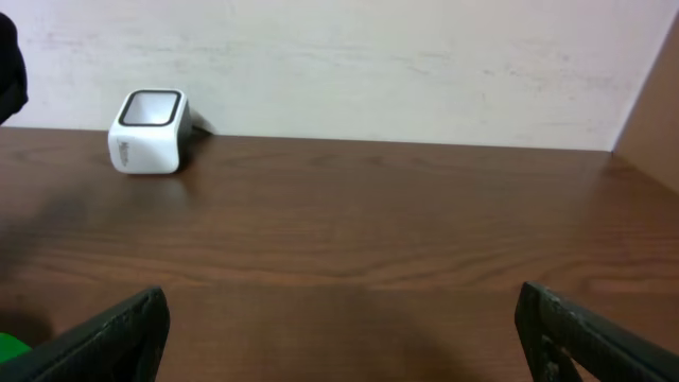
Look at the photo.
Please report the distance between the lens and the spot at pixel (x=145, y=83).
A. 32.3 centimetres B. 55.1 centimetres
B
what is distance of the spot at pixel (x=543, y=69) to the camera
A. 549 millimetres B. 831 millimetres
A
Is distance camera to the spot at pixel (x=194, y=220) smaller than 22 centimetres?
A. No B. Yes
A
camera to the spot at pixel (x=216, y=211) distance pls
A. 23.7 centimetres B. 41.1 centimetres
B
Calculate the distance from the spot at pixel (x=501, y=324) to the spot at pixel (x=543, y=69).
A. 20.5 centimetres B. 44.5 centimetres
B
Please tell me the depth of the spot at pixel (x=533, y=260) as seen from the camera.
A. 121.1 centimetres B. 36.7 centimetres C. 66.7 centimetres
B
